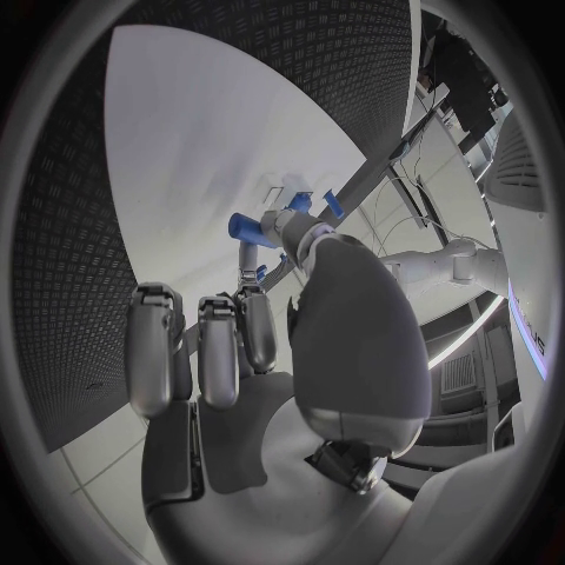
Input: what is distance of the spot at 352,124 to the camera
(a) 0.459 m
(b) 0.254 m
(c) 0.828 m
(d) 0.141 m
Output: (d)
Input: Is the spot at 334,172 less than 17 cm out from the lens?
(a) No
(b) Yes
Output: (a)
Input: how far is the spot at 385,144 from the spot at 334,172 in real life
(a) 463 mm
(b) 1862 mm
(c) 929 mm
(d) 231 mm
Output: (d)
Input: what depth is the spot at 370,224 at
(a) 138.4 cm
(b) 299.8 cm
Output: (a)
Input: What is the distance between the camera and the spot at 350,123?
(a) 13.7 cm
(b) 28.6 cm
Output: (a)
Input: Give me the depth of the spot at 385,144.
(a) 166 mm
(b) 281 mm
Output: (b)
